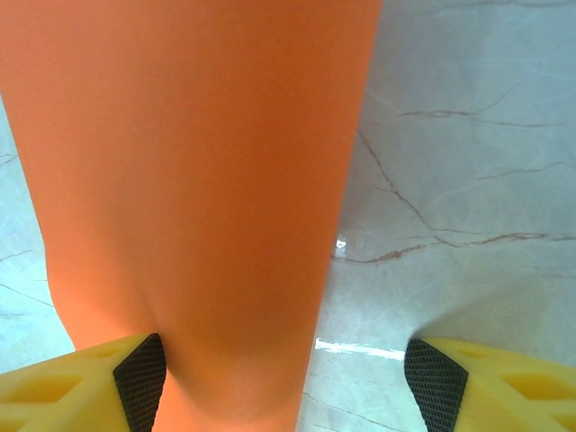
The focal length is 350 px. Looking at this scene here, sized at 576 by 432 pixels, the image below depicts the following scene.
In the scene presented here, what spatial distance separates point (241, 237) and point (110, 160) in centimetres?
3.6

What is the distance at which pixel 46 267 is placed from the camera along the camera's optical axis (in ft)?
0.370

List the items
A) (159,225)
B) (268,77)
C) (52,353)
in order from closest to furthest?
(268,77) < (159,225) < (52,353)

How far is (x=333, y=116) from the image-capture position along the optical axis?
0.219ft

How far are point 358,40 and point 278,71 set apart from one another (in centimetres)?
1.5

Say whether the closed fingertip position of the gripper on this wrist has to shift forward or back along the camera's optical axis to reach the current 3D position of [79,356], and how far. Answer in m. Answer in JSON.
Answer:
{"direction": "back", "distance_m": 0.017}

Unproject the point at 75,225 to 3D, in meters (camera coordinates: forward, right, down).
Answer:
(0.097, -0.058, 0.002)

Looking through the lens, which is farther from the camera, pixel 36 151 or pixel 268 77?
pixel 36 151

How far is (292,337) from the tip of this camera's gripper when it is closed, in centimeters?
0.3

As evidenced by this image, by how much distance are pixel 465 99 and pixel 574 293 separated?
47 millimetres

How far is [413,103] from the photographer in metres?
0.064

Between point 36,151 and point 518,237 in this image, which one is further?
point 36,151

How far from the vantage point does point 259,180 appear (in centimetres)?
7.4

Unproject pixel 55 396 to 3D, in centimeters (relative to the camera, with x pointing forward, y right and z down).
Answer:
(7.1, -4.6, 3.6)

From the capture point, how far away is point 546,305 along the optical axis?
7.5 cm

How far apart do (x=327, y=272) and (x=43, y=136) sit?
0.077 meters

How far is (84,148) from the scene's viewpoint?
0.275 ft

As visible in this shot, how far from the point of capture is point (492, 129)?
6.2cm

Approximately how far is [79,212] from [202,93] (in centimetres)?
5.2

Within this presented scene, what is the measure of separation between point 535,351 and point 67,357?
0.343 feet

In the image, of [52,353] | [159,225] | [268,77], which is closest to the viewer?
[268,77]

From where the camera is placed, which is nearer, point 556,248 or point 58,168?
point 556,248

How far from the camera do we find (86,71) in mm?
74

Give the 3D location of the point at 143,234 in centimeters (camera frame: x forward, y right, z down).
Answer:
(8.8, -3.5, 0.4)

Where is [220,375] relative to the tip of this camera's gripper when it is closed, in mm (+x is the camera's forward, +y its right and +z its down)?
(5, -19, 9)

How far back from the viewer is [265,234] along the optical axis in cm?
7.9

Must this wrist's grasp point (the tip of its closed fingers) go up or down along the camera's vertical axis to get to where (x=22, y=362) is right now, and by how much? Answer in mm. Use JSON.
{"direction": "down", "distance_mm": 25}
